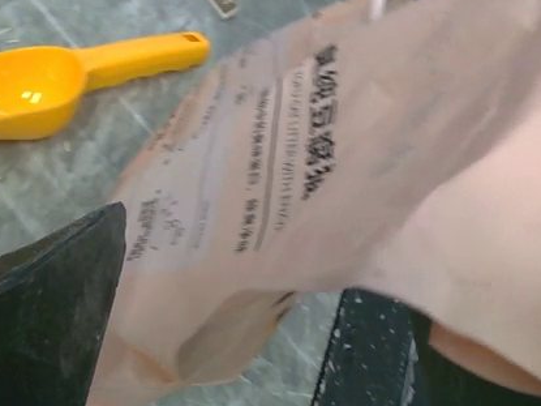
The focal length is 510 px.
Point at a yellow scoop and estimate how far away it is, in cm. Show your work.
Position in the image: (12, 94)
Endpoints: (33, 47), (42, 138)
Apparent size = √((42 − 33)² + (138 − 47)²) = 91 px
True size ≈ 5.9 cm
Depth = focal length × true size / apparent size = 510 × 5.9 / 91 = 33.1 cm
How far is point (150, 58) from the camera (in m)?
0.366
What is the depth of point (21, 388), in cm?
9.2
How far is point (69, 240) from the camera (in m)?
0.114
